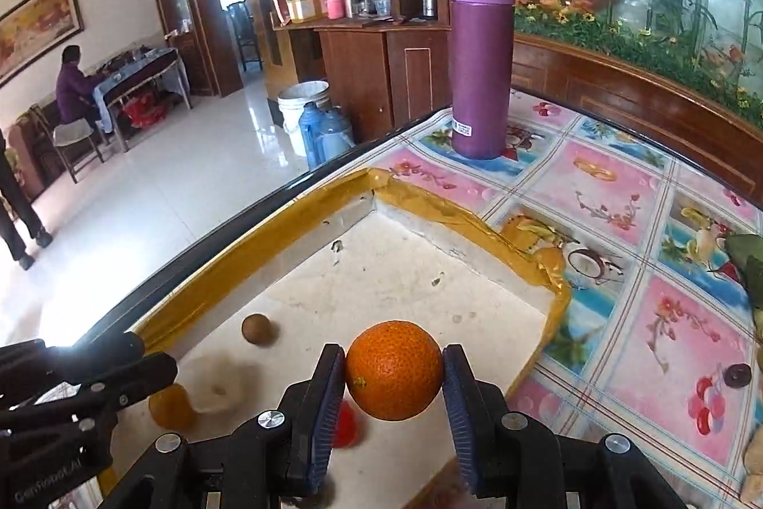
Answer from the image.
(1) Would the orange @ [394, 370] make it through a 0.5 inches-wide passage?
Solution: No.
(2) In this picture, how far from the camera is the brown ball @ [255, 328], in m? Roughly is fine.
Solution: 0.22 metres.
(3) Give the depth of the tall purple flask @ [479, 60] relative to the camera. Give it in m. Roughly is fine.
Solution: 0.29 metres.
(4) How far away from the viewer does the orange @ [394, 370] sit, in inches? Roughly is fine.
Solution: 4 inches.
